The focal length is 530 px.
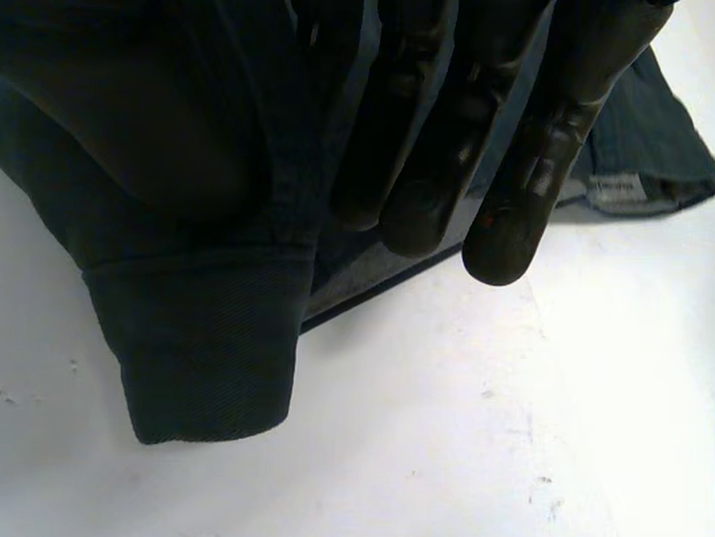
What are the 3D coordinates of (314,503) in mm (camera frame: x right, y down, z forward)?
(-13, 70, 154)

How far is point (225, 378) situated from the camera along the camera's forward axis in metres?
0.113

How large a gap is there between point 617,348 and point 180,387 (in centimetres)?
23.1

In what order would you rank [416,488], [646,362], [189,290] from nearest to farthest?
[189,290] < [416,488] < [646,362]

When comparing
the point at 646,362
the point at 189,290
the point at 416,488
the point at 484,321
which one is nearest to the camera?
the point at 189,290

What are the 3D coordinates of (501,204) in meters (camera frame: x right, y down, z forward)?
(0.032, -0.014, 0.118)

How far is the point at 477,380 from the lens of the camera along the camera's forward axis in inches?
8.09

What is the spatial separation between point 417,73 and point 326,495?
12.1 cm

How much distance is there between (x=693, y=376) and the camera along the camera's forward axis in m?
0.308

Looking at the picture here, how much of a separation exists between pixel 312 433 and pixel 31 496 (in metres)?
0.075

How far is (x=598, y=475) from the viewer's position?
0.769ft

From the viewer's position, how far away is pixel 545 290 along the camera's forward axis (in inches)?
9.67

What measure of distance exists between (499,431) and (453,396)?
0.086 ft

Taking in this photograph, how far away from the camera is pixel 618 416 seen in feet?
0.835

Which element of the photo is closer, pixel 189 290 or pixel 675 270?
pixel 189 290

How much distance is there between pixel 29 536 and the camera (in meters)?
0.115

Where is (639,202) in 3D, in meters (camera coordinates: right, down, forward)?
(0.156, -0.036, 0.295)

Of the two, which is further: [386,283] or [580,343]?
[580,343]

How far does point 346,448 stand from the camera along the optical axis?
0.541 feet

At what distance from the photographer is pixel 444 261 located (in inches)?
8.34

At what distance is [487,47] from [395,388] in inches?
4.44

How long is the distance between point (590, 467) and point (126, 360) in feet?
0.680

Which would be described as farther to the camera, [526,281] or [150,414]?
[526,281]
